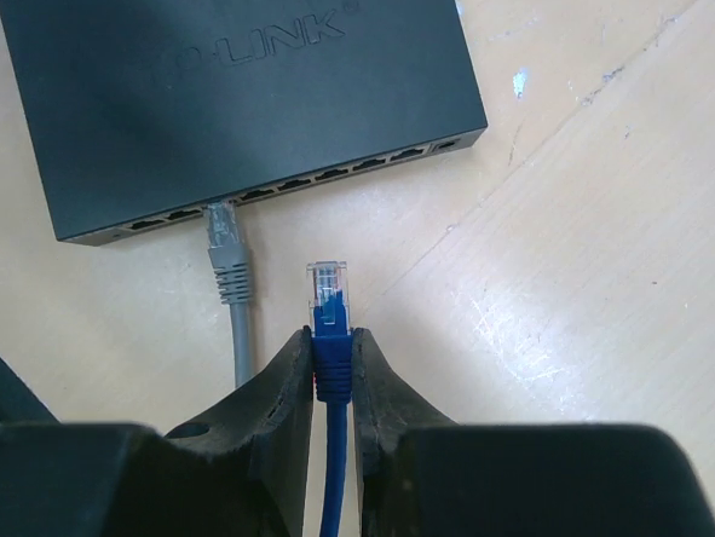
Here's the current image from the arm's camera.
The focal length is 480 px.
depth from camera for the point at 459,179 ~0.190 meters
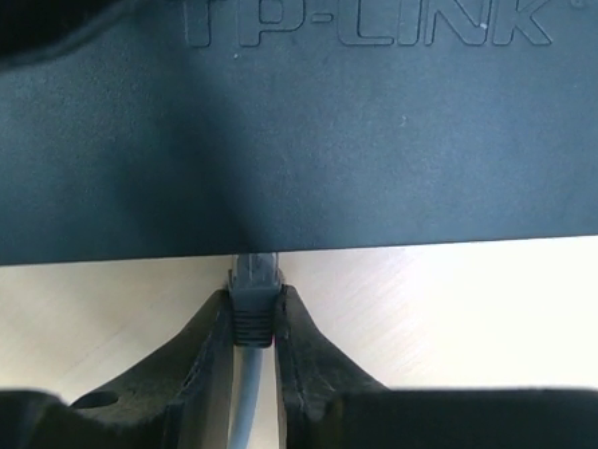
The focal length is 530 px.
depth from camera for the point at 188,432 ~0.068 meters
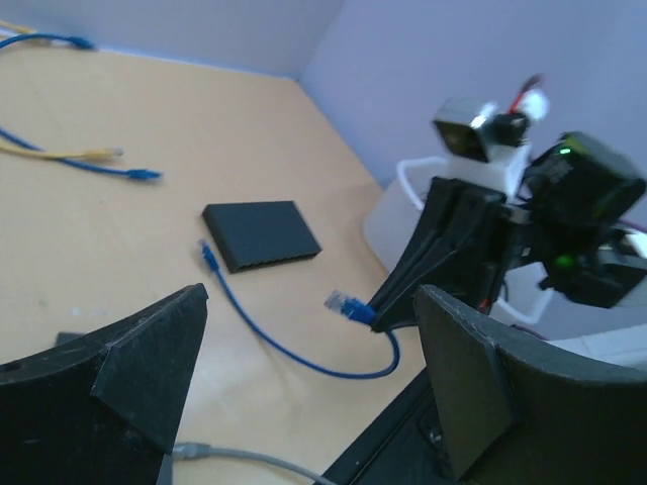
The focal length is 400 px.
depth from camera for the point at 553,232 ~0.328 meters
